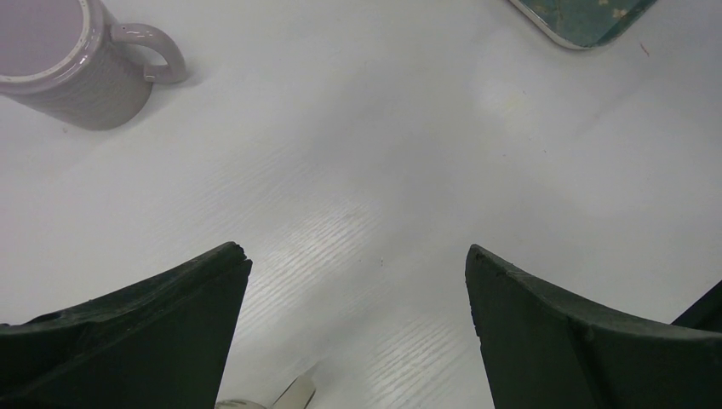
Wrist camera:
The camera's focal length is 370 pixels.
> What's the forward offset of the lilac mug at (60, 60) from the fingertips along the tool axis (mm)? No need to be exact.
157
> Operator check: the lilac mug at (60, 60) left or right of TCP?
left
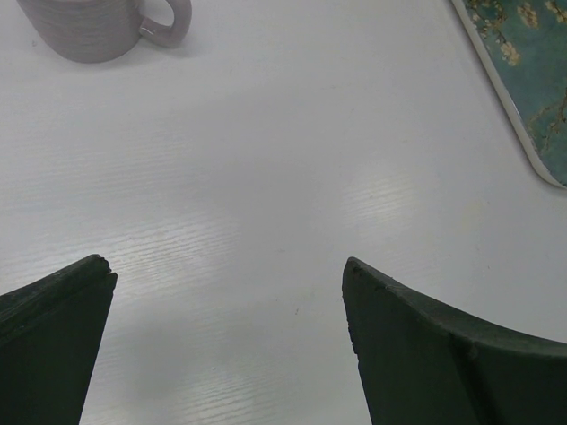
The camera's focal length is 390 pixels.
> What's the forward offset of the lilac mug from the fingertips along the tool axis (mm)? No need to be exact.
204
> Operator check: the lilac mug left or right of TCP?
left
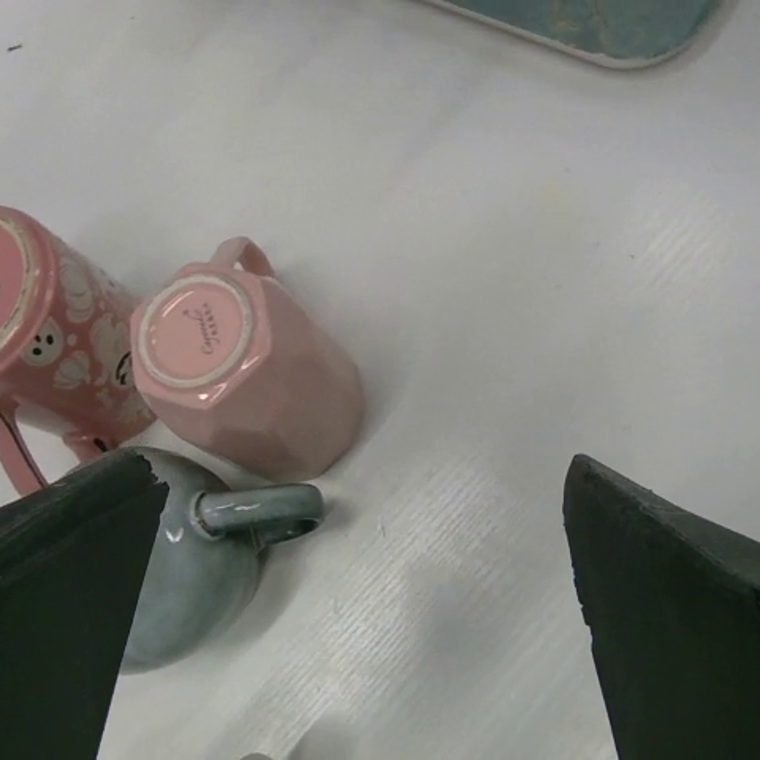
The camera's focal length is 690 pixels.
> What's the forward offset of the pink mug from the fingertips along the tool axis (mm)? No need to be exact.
83
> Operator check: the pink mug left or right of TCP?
left
